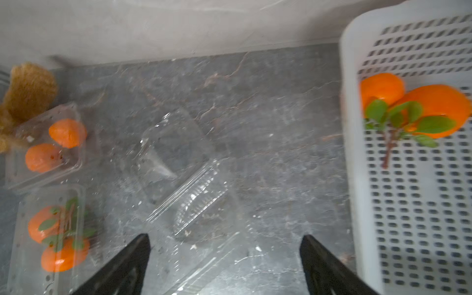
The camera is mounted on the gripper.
If the wrist camera were remounted upside down, on which side of the gripper would the orange at <67, 131> show up in its photos, right or left? Answer in JSON. Answer: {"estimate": "right"}
If the orange at <67, 131> were knocked straight sideways toward the farther of the photo's left and right edges, which edge would it head for, right or left? Answer in JSON. Answer: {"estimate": "right"}
